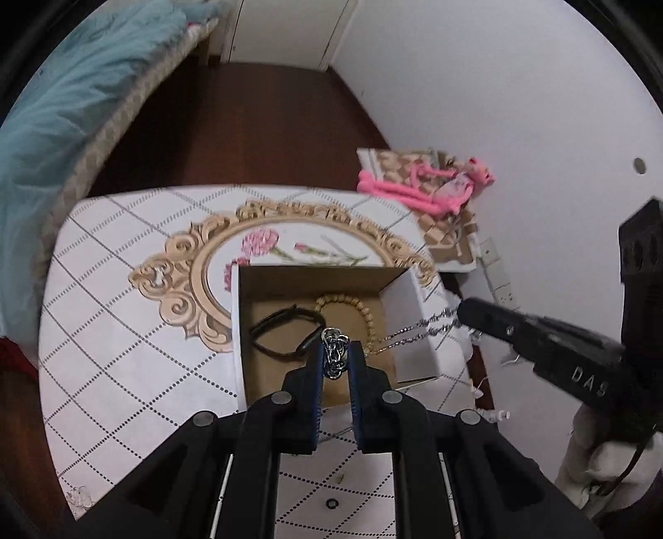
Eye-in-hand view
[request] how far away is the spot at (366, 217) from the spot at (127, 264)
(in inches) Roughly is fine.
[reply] about 13 in
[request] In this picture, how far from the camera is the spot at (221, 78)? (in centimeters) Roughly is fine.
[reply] about 120 cm
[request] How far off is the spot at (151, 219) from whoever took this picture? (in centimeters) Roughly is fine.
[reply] about 25 cm
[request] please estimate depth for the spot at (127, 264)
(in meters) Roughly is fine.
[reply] about 0.22 m
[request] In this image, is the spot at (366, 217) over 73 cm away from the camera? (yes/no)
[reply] no
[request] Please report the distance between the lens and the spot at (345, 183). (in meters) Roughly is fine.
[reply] about 1.07 m
